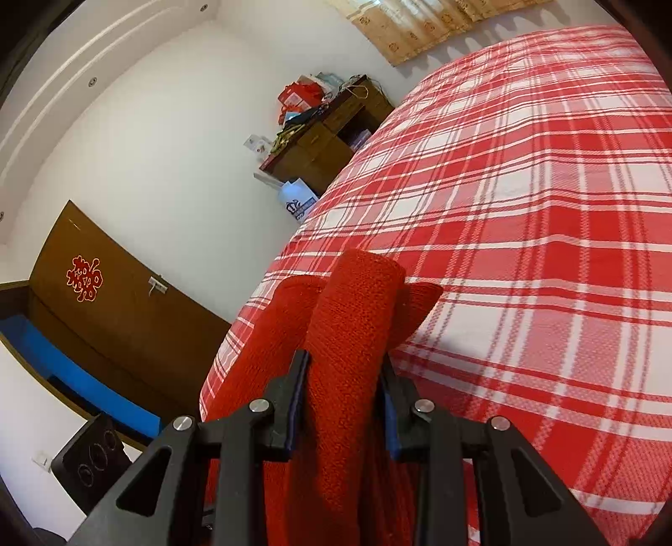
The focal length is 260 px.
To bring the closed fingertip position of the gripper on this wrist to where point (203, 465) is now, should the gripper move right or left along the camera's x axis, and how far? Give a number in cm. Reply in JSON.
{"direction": "left", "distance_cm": 4.3}

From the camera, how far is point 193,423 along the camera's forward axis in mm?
64

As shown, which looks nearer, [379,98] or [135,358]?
[135,358]

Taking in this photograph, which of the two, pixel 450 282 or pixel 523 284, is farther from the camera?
pixel 450 282

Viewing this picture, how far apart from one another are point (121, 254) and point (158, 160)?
2.469 ft

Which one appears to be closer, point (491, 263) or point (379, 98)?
point (491, 263)

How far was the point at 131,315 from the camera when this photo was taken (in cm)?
131.7

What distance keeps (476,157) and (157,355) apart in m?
1.960

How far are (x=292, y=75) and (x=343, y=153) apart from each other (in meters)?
1.209

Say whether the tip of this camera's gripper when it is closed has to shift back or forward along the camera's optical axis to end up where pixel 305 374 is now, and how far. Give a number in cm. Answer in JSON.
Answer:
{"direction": "back", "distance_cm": 3.2}

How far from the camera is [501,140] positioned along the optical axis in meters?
0.223

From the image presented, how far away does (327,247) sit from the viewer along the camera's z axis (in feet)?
1.284

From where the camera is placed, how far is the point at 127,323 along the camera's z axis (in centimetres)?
130.1

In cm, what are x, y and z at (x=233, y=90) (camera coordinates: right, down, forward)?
(-88.8, -170.0, 156.0)

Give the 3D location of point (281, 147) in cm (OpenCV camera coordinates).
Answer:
(-36.2, -91.6, 143.9)

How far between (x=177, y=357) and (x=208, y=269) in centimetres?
69.0

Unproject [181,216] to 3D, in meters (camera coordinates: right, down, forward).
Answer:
(-1.140, -0.539, 1.569)

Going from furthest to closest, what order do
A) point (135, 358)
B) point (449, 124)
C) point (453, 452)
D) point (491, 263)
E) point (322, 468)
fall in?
point (135, 358) → point (449, 124) → point (491, 263) → point (322, 468) → point (453, 452)

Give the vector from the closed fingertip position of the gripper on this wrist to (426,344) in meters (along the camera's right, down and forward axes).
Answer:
(0.062, 0.002, 0.045)

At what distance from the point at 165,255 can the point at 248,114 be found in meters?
1.308

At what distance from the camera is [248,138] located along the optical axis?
5.252 feet

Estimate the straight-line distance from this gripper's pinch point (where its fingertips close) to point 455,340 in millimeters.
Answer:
83

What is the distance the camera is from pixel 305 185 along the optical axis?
1.756m

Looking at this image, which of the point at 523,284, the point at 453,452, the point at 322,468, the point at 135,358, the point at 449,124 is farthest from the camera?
the point at 135,358

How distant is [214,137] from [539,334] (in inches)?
86.35

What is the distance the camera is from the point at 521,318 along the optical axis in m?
0.127

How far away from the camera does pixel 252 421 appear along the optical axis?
0.225ft
